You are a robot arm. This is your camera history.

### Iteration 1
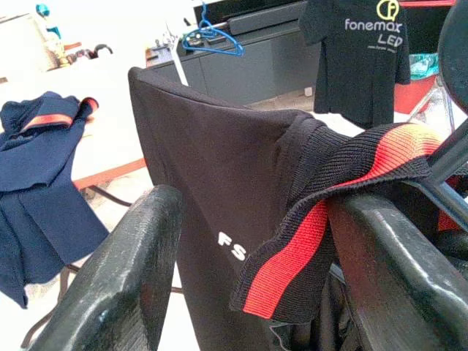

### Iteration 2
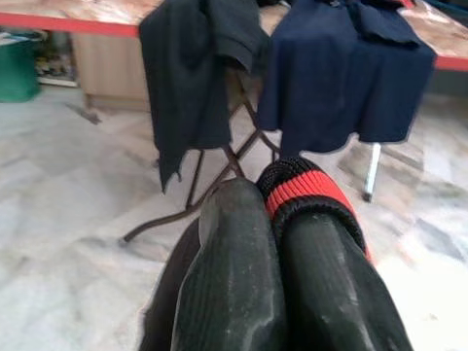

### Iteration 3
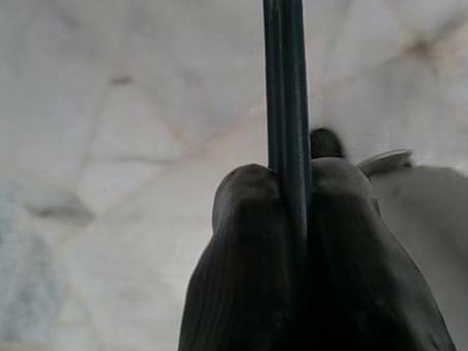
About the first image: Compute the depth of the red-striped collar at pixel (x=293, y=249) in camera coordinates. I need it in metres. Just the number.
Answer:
0.105
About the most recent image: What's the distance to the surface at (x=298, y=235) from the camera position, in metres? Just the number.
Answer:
0.070
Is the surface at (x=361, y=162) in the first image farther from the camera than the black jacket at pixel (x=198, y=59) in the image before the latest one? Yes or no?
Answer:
No
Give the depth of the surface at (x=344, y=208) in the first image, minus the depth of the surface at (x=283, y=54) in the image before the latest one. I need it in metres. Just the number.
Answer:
-0.477
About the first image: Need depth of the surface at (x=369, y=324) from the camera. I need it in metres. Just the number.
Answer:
0.073
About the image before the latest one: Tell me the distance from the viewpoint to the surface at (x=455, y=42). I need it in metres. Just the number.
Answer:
0.664
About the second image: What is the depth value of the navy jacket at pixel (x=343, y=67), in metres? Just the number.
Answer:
0.549
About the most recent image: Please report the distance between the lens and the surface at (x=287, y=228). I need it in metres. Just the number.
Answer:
0.070
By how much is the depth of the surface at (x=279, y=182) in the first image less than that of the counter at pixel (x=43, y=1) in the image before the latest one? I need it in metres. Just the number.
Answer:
0.527
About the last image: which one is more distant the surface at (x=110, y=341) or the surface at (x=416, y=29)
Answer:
surface at (x=110, y=341)
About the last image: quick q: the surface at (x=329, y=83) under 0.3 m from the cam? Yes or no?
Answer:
No
